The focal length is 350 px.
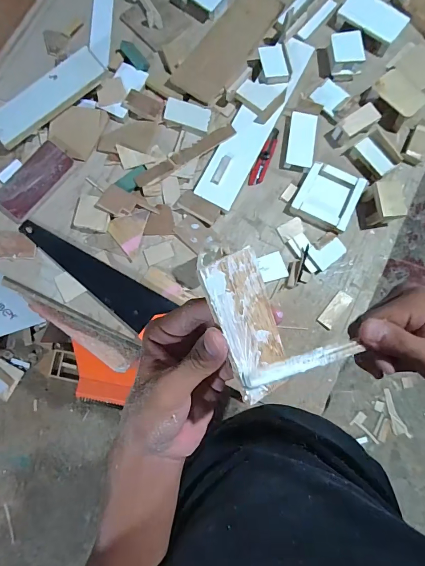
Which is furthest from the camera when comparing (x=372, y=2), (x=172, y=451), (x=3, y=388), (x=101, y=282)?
(x=3, y=388)

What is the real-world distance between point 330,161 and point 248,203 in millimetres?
237

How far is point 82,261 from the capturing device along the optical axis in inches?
32.84

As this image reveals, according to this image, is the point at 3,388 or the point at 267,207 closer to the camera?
the point at 267,207

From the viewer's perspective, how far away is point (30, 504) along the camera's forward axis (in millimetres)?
1357

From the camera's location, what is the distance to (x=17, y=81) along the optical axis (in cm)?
93.1

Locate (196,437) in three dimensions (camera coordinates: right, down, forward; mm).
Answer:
(-13, 121, 267)

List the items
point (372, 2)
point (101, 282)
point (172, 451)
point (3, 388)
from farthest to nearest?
point (3, 388) → point (372, 2) → point (101, 282) → point (172, 451)

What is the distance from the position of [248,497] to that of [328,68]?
101.8 cm

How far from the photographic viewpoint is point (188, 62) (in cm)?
90.5

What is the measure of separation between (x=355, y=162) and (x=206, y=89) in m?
0.413

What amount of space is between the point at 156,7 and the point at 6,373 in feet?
4.606

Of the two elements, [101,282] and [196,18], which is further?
[196,18]

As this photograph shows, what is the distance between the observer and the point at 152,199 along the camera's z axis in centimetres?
85.8

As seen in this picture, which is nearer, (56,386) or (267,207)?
(267,207)

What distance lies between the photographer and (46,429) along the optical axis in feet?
4.633

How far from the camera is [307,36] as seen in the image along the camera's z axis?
3.068 ft

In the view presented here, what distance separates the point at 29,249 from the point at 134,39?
2.002ft

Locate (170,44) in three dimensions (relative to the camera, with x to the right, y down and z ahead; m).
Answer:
(-0.108, -0.612, 0.930)

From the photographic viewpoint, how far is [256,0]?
0.944 meters

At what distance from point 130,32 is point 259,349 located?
1039 millimetres

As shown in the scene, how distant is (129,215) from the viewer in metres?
0.842

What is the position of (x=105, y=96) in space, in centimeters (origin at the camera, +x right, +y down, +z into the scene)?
(-26.3, -45.9, 89.3)
